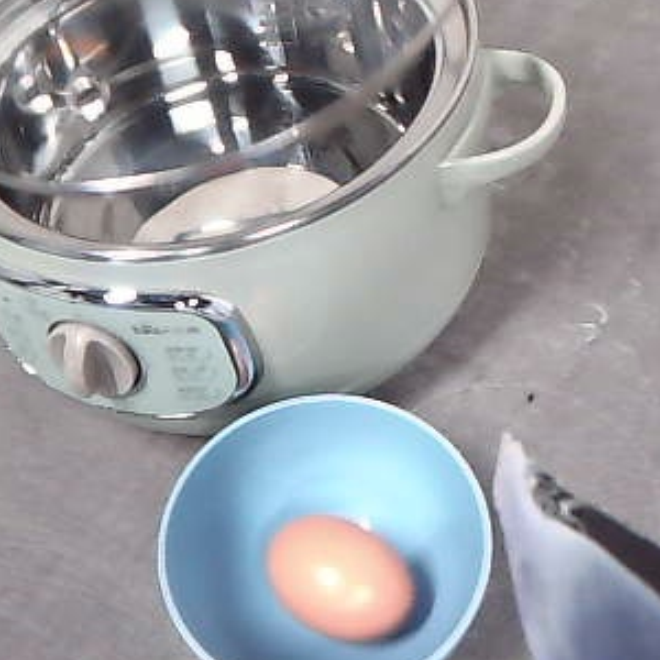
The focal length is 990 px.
(1) What's the grasp width for the brown egg seen at (344, 575) (millimetres)? Roughly is fine.
Solution: 42 mm
(2) What distance is there between the brown egg seen at (344, 575) and the open steamer seen at (377, 293) (millimetres)? Roughly is fine.
Solution: 107 mm
(3) Next: overall length of the brown egg seen at (344, 575). [millimetres] Roughly is fine.
Solution: 59 mm
